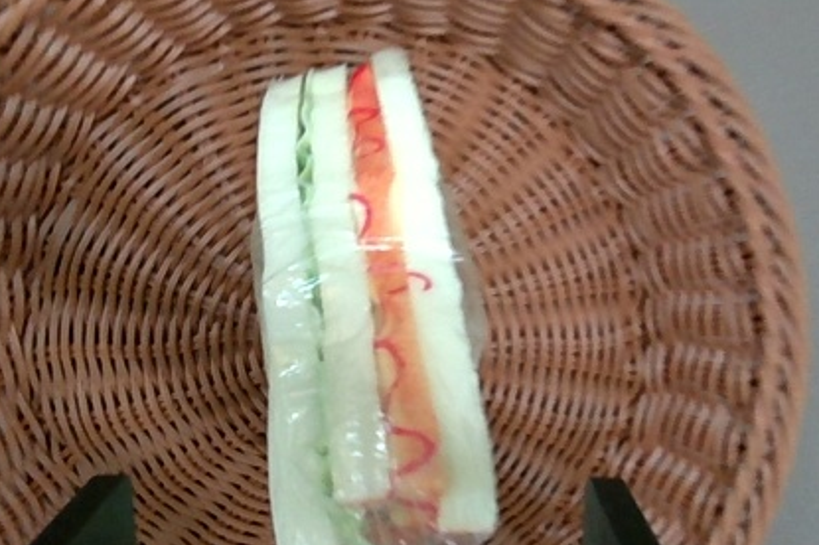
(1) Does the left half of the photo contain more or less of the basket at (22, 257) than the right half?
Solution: More.
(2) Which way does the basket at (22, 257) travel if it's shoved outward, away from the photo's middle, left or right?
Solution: Left.
